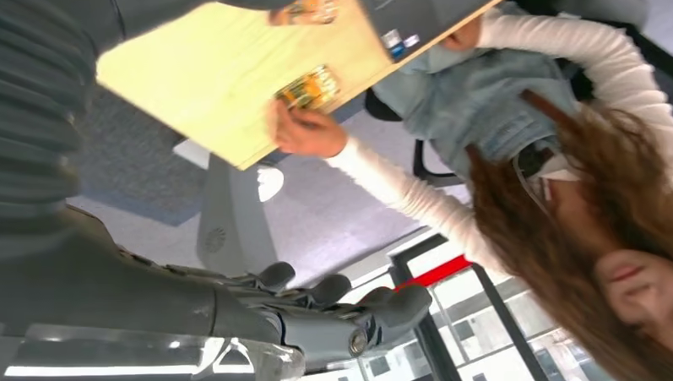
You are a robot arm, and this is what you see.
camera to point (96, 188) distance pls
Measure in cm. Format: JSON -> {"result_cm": 163.0}
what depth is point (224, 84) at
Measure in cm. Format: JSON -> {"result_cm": 47.2}
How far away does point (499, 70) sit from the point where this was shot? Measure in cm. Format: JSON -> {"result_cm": 71.6}
